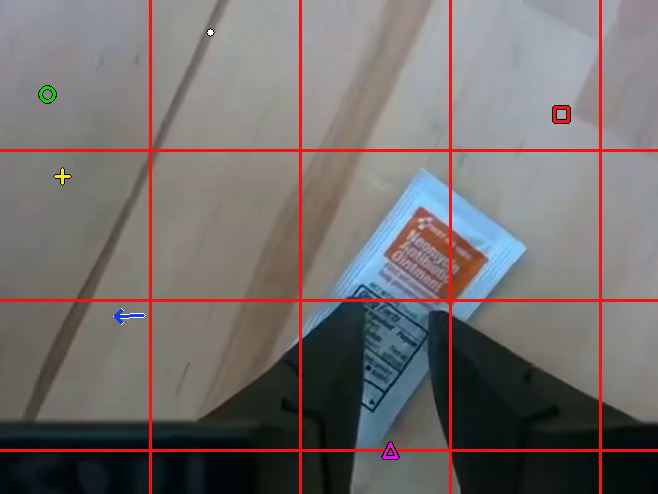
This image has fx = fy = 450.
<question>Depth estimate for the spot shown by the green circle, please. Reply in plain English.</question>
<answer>0.076 m.</answer>
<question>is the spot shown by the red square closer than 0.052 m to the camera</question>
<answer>no</answer>
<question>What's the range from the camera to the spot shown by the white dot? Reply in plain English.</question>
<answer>Maybe 0.074 m.</answer>
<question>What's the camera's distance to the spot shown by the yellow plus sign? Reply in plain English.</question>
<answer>Looks like 0.078 m.</answer>
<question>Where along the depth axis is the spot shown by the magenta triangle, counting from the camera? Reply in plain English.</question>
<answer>That's 0.081 m.</answer>
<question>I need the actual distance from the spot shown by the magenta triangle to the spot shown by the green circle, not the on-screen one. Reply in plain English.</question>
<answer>It's about 0.087 m.</answer>
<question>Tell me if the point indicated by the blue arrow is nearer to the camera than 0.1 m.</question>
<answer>yes</answer>
